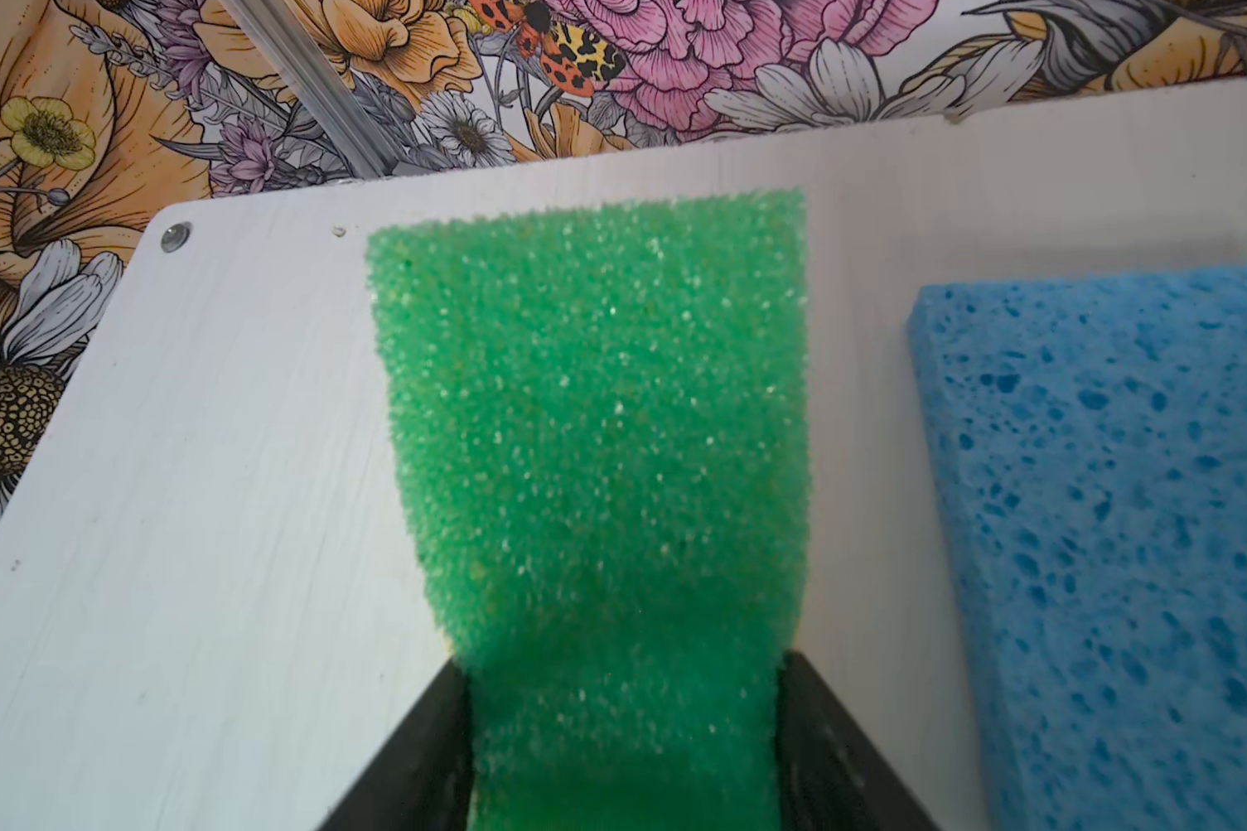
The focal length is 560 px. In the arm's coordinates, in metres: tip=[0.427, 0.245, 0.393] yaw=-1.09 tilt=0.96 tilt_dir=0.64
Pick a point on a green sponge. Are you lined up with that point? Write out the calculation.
Green sponge: pixel (592, 344)
Going straight down, the gripper lands at: (653, 680)
Offset right in the picture ~ 0.005 m, ignoring height (the point only appears left of the landing spot because of the viewpoint)
Offset up in the picture ~ 0.039 m
Picture right, in the arm's axes = (cos(yaw), sin(yaw)) = (cos(-1.09), sin(-1.09)) = (0.462, -0.887)
Picture up, in the arm's axes = (-sin(yaw), cos(yaw)) = (0.887, 0.462)
Move = offset right * picture right + offset up * picture up = 0.005 * (0.462, -0.887) + 0.039 * (0.887, 0.462) = (0.037, 0.014) m
Goal = tip + move = (0.427, 0.245) + (0.037, 0.014) = (0.464, 0.259) m
Distance to move = sqrt(0.037**2 + 0.014**2) = 0.040 m
Lined up (within 0.02 m)? 0.040 >= 0.02, so no
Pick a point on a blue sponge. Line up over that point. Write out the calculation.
Blue sponge: pixel (1189, 519)
Going straight down, the gripper lands at: (653, 680)
Offset right in the picture ~ 0.105 m
Offset up in the picture ~ 0.024 m
Picture right, in the arm's axes = (cos(yaw), sin(yaw)) = (cos(-1.09), sin(-1.09)) = (0.462, -0.887)
Picture up, in the arm's axes = (-sin(yaw), cos(yaw)) = (0.887, 0.462)
Move = offset right * picture right + offset up * picture up = 0.105 * (0.462, -0.887) + 0.024 * (0.887, 0.462) = (0.070, -0.082) m
Goal = tip + move = (0.427, 0.245) + (0.070, -0.082) = (0.497, 0.163) m
Distance to move = sqrt(0.070**2 + (-0.082)**2) = 0.108 m
Lined up already (within 0.02 m)? 0.108 >= 0.02, so no
